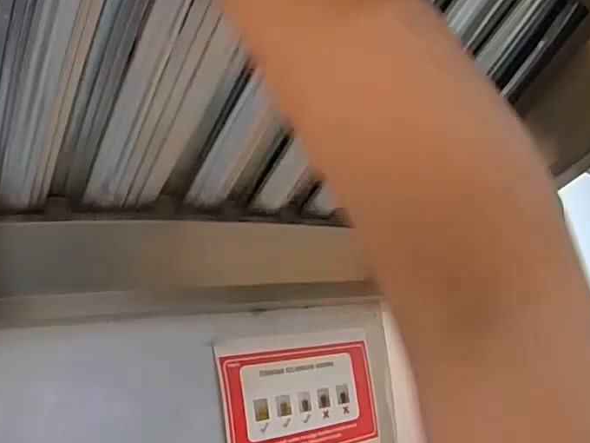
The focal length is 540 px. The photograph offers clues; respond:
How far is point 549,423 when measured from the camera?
0.409 ft

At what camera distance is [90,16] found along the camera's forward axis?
40.8cm

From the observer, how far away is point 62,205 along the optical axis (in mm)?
569

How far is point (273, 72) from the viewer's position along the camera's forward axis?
187 millimetres
